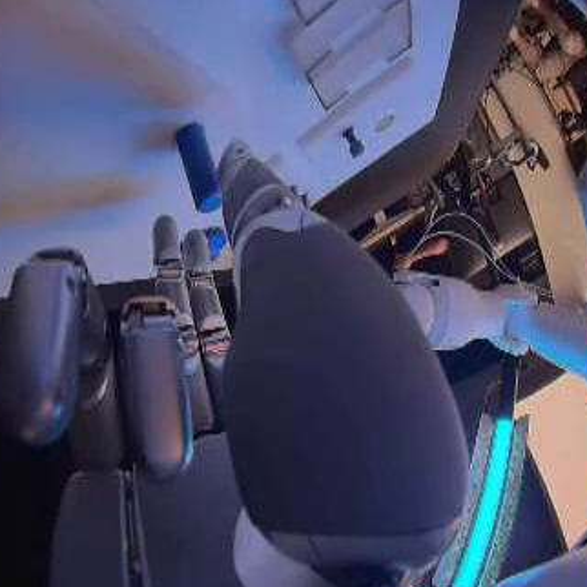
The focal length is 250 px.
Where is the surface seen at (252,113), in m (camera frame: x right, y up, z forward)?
(-0.024, 0.093, 0.140)

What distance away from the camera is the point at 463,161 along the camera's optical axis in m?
0.562

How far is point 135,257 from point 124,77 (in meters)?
0.171

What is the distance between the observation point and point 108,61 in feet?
0.205

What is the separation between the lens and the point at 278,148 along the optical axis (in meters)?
0.187

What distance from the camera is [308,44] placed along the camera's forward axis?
0.101 meters

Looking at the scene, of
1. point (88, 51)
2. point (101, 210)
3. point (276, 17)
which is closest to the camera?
point (88, 51)

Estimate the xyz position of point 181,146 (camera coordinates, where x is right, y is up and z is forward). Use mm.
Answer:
(-57, 62, 110)

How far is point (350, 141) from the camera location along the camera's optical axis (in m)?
0.201

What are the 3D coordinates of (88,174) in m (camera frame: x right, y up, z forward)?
(-0.114, 0.055, 0.100)

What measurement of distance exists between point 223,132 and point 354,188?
0.290m

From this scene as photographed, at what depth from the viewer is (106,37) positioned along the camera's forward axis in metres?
0.055

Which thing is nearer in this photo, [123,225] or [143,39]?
[143,39]

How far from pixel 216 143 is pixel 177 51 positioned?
6.7 cm

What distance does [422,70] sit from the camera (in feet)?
0.557

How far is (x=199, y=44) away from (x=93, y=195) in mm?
100

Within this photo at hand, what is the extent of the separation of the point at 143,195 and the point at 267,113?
9.9 cm

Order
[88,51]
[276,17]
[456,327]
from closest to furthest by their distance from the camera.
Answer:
1. [88,51]
2. [276,17]
3. [456,327]

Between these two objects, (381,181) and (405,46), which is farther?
(381,181)

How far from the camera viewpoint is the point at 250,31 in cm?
8.9

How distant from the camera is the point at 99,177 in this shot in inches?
4.26

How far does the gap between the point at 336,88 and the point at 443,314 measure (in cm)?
37.9

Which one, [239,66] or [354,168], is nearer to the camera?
[239,66]
